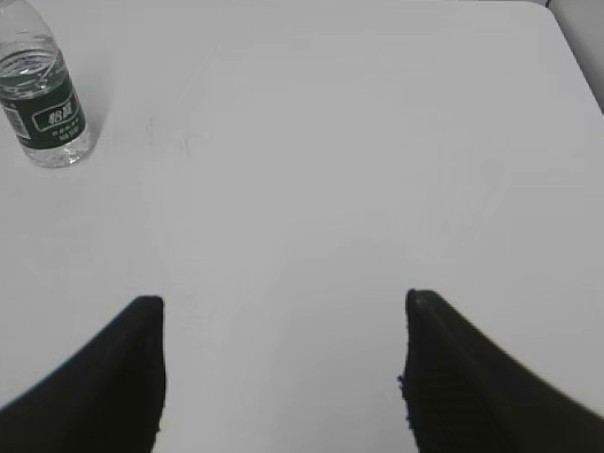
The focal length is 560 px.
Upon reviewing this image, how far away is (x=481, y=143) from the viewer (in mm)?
516

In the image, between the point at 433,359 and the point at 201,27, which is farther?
the point at 201,27

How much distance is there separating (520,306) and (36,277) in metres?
0.351

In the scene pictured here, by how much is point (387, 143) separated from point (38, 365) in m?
0.334

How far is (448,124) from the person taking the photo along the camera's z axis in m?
0.532

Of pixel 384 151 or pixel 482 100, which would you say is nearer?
pixel 384 151

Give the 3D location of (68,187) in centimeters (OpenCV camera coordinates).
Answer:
(-19.7, -3.2, 47.3)

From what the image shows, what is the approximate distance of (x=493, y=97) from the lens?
55.9cm

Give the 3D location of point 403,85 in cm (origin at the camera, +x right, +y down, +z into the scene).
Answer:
(10.2, -14.2, 56.9)

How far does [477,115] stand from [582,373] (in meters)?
0.261

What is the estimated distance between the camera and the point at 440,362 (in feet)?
0.318

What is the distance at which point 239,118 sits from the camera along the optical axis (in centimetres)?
53.3

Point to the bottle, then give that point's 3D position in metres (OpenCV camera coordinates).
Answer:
[36,92], at (-0.197, -0.099, 0.417)

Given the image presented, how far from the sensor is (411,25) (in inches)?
25.23

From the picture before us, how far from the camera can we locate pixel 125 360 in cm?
9.1

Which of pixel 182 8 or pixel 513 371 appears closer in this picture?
pixel 513 371

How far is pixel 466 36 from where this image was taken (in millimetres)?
629

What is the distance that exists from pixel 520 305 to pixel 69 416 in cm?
38.2
